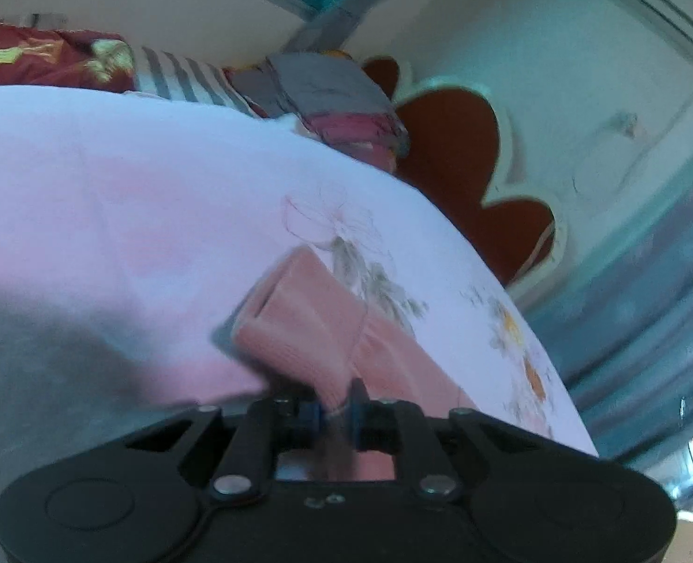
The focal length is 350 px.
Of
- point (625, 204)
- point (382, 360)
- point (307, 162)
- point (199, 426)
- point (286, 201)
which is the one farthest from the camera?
point (625, 204)

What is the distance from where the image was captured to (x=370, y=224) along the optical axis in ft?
0.855

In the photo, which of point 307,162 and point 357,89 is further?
point 357,89

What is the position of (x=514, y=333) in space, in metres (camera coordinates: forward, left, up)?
(0.358, -0.191, -0.056)

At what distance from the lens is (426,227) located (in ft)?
1.118

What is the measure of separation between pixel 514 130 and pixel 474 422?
1538 millimetres

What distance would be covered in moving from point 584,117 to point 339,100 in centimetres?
101.4

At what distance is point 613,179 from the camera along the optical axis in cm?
103.6

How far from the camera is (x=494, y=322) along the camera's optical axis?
0.323m

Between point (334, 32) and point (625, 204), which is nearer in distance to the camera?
point (625, 204)

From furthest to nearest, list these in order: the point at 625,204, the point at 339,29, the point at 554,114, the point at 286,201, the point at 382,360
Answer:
1. the point at 339,29
2. the point at 554,114
3. the point at 625,204
4. the point at 286,201
5. the point at 382,360

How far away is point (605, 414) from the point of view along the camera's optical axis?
1028mm

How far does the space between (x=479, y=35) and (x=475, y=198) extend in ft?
2.884

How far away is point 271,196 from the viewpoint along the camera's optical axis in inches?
7.84

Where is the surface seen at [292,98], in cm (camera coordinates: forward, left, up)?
(112.2, 18.8, 66.7)

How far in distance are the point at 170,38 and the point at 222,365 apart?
1.604 metres

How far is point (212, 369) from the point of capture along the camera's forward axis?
0.379 feet

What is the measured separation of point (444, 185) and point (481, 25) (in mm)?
915

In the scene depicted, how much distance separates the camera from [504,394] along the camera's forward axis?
9.83 inches

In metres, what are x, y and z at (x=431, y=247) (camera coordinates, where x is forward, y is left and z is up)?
(0.317, -0.079, 0.032)

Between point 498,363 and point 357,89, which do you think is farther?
point 357,89

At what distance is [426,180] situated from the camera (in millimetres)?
1501

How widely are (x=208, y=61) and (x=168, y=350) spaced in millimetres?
1658
